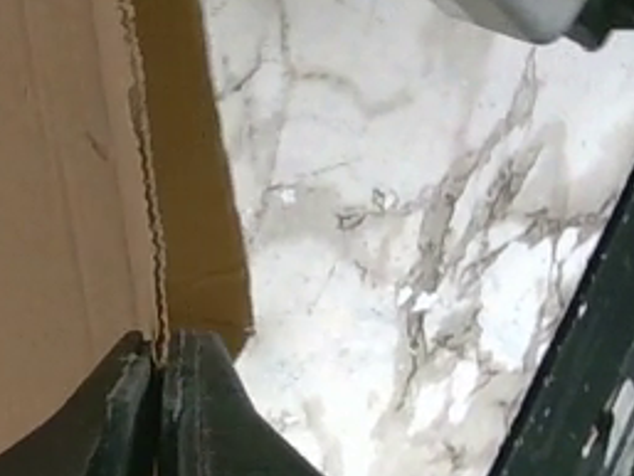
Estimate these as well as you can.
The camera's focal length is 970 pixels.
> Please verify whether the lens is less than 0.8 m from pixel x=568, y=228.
yes
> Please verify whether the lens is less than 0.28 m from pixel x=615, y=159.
no
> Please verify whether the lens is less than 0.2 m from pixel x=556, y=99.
no
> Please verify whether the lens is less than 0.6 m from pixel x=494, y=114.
yes
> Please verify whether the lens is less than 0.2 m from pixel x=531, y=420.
no
